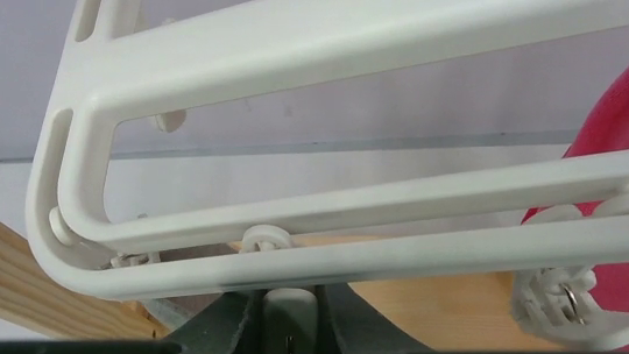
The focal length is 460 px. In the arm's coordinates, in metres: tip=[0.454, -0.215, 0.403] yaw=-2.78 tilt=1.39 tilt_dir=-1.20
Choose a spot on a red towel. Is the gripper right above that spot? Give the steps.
Red towel: at (623, 121)
Going straight down, the gripper lands at: (290, 261)
Offset right in the image ≈ 0.205 m
Offset up in the image ≈ 0.130 m
Image right, in the arm's axes = (cos(yaw), sin(yaw)) = (cos(-2.78), sin(-2.78)) = (-0.935, -0.354)
Image up, in the arm's axes = (-sin(yaw), cos(yaw)) = (0.354, -0.935)
Move = offset right * image right + offset up * image up = 0.205 * (-0.935, -0.354) + 0.130 * (0.354, -0.935) = (-0.146, -0.194) m
New position = tip + move = (0.454, -0.215) + (-0.146, -0.194) = (0.308, -0.409) m
Distance to move = sqrt((-0.146)^2 + (-0.194)^2) = 0.243 m
Lined up (within 0.02 m)? 0.243 >= 0.02, so no
